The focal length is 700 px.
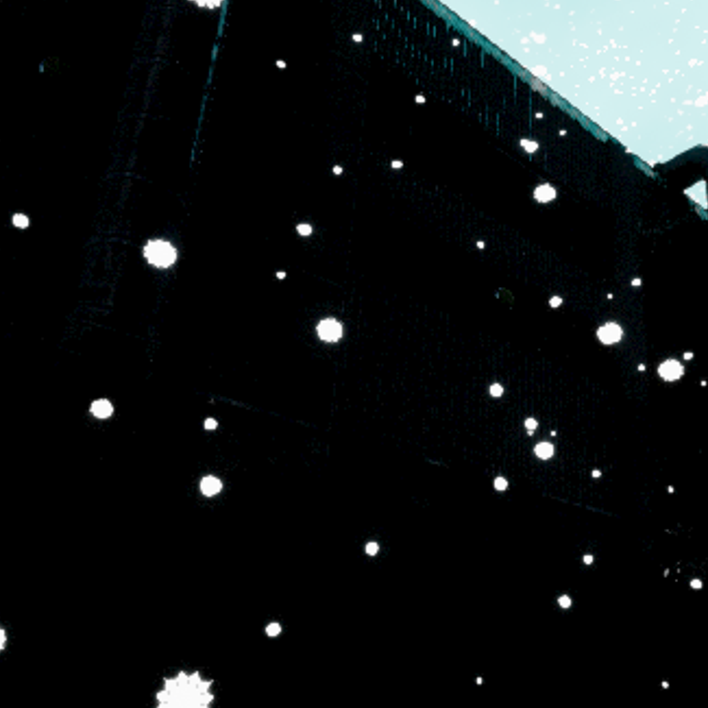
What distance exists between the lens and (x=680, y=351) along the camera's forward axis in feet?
55.4

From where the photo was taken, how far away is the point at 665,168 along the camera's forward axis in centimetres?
1958

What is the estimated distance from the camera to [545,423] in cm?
1320

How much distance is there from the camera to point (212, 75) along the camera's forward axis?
9.44m

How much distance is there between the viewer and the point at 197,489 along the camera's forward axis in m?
9.15

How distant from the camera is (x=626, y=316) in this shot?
15.6 meters

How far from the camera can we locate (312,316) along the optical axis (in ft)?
35.6

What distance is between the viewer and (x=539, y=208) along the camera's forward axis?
618 inches
